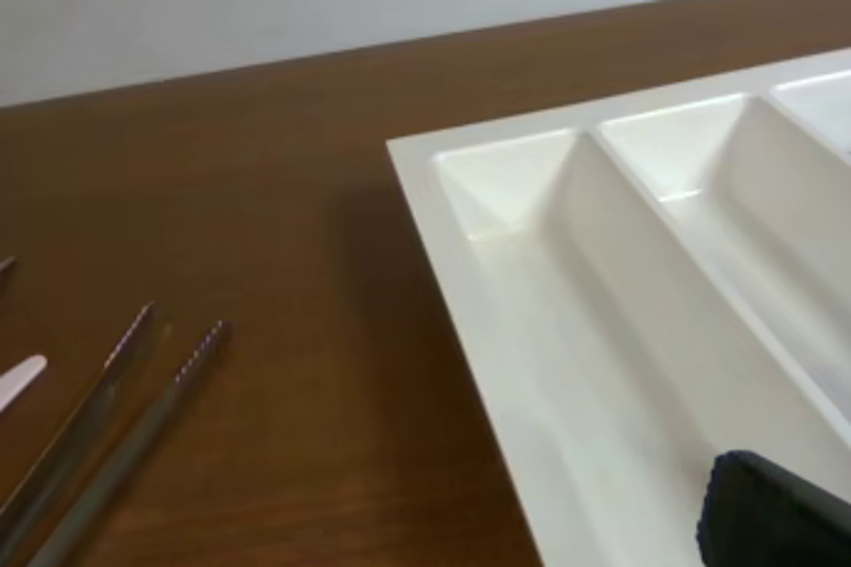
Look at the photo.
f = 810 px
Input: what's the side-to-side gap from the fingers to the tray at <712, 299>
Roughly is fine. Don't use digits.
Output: Fourteen centimetres to the right
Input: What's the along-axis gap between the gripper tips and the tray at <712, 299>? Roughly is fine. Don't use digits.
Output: Seventeen centimetres
